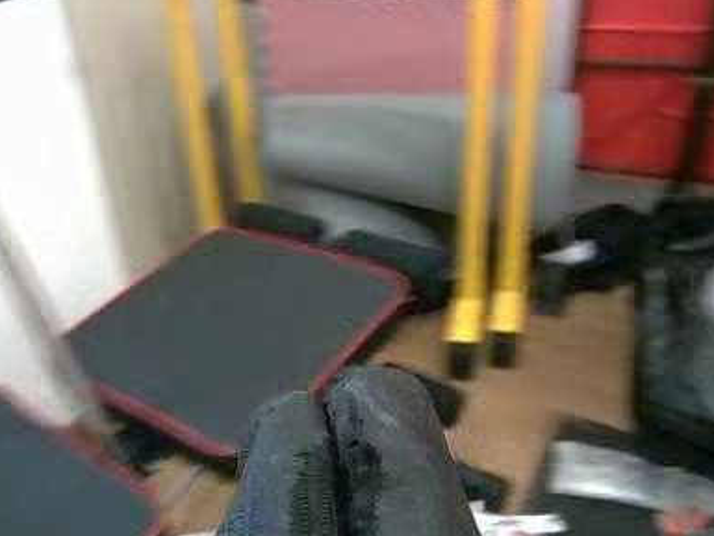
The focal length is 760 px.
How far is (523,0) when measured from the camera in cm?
118.8

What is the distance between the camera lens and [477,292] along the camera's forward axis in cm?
143.0

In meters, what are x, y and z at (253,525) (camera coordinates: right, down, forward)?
(-0.010, 0.024, 0.070)

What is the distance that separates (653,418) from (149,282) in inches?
27.42

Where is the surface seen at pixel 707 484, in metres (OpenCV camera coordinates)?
(0.481, 0.300, 1.080)

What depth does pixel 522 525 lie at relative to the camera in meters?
1.029

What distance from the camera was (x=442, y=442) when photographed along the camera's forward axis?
0.275 ft

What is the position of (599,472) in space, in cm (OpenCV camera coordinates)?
(35.0, 29.5, 112.0)

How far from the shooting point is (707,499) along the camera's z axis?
1.061 meters

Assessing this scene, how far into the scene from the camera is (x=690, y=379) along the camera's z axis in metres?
0.980

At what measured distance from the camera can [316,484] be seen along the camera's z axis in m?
0.075

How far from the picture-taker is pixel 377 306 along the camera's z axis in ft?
2.492

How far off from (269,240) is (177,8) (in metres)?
0.594

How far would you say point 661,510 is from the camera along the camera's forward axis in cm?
105.9
